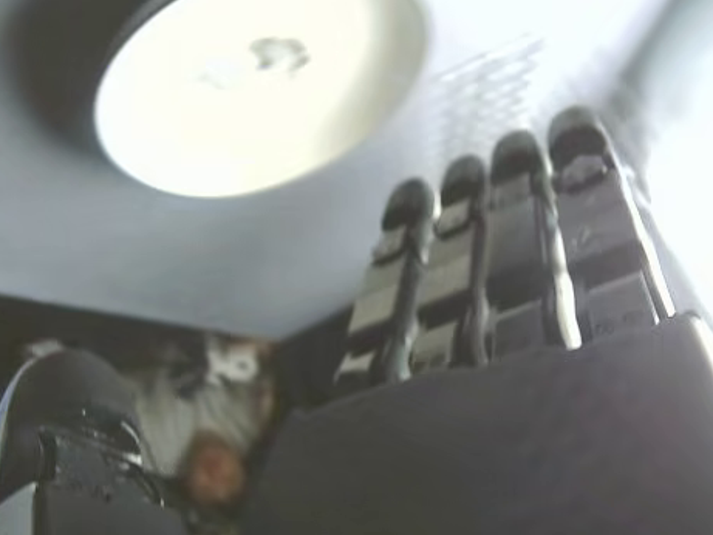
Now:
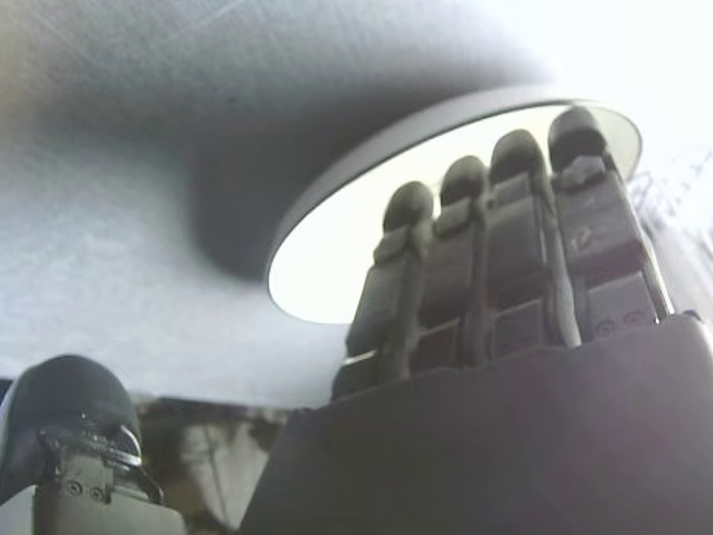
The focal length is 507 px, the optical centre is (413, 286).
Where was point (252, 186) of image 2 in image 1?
[68, 42]
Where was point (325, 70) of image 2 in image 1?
out of view
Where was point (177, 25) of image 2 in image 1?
out of view
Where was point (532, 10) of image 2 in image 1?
out of view
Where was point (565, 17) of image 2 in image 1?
out of view
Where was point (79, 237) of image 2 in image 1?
out of view
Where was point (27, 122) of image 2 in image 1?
out of view
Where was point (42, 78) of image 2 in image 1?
out of view
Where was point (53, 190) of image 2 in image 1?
out of view
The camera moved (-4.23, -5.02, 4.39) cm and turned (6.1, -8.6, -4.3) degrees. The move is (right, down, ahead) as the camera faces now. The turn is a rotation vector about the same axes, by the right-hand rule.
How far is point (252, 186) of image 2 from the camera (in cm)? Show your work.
Match in image 1: (68, 42)
Lens distortion: small
Corrected for the turn = (68, 42) rotated by (-6.1, 8.6, 4.3) degrees = (196, 102)
Shift in y = 102 - 186 = -84 px
Pixels from centre = 102 - 286 = -184 px
Depth = (focal length · move down - pixels from centre · move ahead) / shift = (507 · (-5.02) - (-184) · 4.39) / (-84) = (-2545.14 - (-807.76)) / (-84) = -1737.38 / (-84) = 20.7 cm
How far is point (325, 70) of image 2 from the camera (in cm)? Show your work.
Match in image 1: out of view, so can't triangulate
Depth by eye ≈ 16.4 cm
